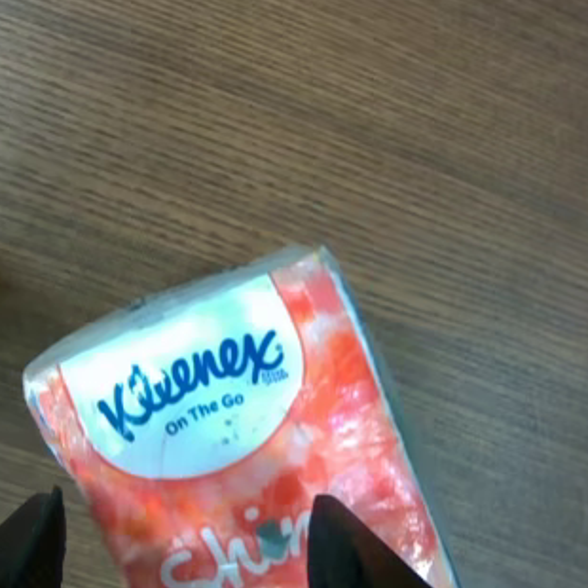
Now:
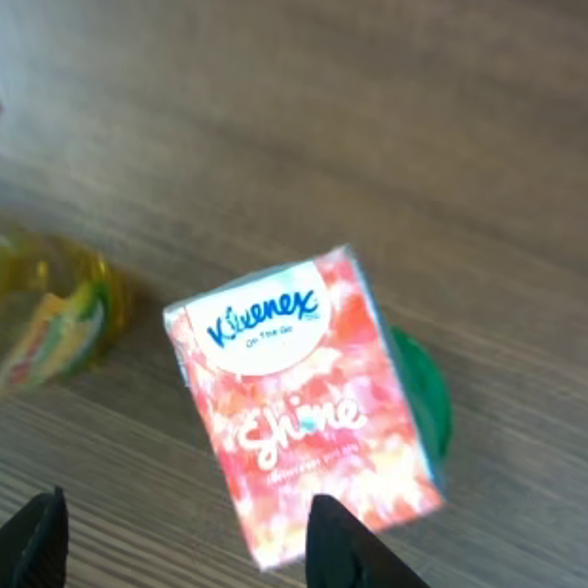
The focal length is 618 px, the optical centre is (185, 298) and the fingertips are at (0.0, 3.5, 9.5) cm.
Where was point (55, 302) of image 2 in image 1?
out of view
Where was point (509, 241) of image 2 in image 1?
[451, 172]
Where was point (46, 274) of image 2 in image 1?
out of view
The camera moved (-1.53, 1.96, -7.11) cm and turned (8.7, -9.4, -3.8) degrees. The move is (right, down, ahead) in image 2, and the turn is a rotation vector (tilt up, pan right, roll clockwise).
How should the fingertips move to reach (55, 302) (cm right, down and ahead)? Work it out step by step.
In image 1: out of view, so can't triangulate
Depth by eye ≈ 18.5 cm
Right of the camera = (x - centre x) * depth / focal length = (55 - 185) * 18.5 / 618 = -3.9 cm
Down from the camera = (y - centre y) * depth / focal length = (302 - 298) * 18.5 / 618 = 0.1 cm
From the fingertips = (right, down, depth) - fingertips = (-3.9, 0.1, 18.5) - (0.0, 3.5, 9.5) = (-3.9, -3.4, 9.0) cm
Would closing now pinch that exact spot? no
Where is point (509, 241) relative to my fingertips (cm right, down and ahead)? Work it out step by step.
In image 1: (451, 172)
Lens distortion: small
With the camera's turn undone = (451, 172) rotated by (-8.7, 9.4, 3.8) degrees = (581, 283)
Disparity in x = 581 - 509 = 72 px
Pixels from centre = 581 - 185 = 396 px
Depth = (focal length * move right - pixels from centre * move ahead) / disparity = (618 * (-1.53) - 396 * (-7.11)) / 72 = (-945.54 - (-2815.56)) / 72 = 1870.02 / 72 = 26.0 cm
Right of the camera ≈ 13.8 cm
Down from the camera ≈ -2.4 cm
From the fingertips = (right, down, depth) - fingertips = (13.8, -2.4, 26.0) - (0.0, 3.5, 9.5) = (13.8, -5.9, 16.5) cm
Would closing now pinch that exact spot? no
